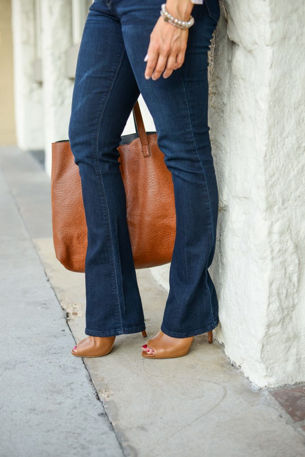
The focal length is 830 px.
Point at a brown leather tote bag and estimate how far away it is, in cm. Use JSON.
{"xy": [139, 201], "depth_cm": 229.0}
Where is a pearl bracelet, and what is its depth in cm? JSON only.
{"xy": [175, 20], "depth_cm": 195.7}
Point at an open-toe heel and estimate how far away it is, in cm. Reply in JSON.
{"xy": [96, 345], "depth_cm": 232.3}
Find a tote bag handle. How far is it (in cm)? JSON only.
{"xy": [140, 129], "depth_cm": 226.2}
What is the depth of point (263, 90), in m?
2.01
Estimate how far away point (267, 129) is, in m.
2.02
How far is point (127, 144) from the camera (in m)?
2.28
